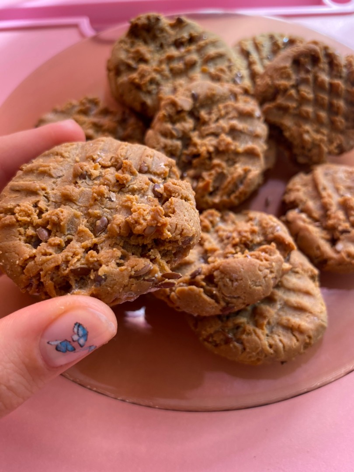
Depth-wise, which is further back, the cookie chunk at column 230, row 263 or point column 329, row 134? Point column 329, row 134.
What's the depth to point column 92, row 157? Approx. 20.8 cm.
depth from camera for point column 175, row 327 Approx. 24.8 cm.
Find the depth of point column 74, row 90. Approx. 30.7 cm.
